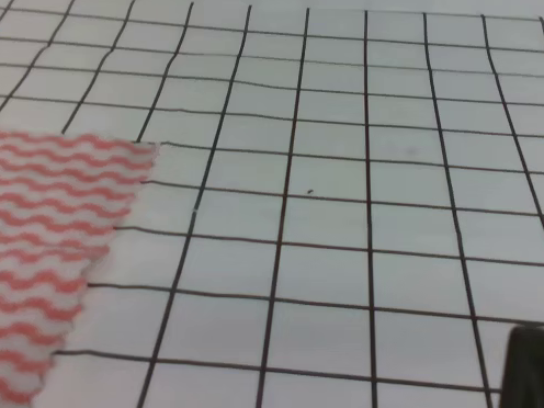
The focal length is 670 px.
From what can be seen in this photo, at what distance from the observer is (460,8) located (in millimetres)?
533

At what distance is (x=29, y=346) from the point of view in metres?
0.277

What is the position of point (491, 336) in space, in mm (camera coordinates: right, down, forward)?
(97, 59, 296)

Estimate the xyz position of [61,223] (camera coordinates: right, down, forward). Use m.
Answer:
(-0.104, 0.010, 0.334)

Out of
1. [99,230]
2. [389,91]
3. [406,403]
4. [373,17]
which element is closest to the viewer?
[406,403]

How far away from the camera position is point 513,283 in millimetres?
322

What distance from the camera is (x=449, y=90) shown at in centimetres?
45.5

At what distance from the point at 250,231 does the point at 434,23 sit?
0.283 m

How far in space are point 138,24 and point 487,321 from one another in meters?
0.337

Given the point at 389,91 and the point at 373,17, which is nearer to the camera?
the point at 389,91

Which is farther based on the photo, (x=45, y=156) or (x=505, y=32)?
(x=505, y=32)

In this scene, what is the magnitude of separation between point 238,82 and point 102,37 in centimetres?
11.3

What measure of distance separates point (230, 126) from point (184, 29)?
132mm

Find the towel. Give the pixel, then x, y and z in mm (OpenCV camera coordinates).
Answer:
(18, 258), at (-118, 25, 314)

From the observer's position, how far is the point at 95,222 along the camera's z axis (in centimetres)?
33.6

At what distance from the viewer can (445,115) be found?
0.430 metres

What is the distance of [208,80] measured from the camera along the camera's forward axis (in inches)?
17.60

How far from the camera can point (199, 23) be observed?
508mm
